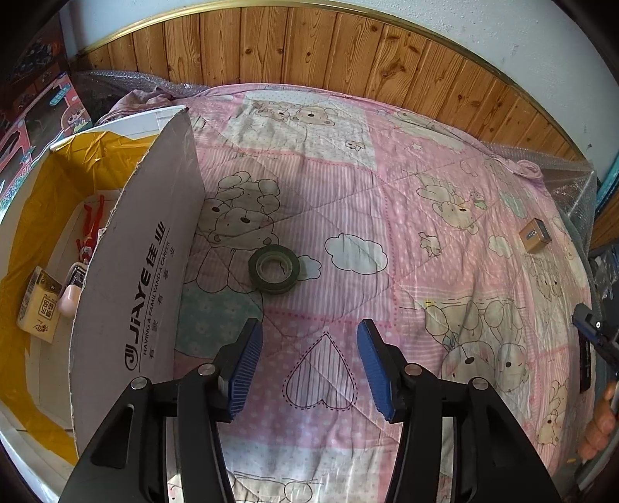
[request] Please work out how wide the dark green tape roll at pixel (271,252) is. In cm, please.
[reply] 4.8
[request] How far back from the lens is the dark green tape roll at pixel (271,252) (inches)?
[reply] 9.0
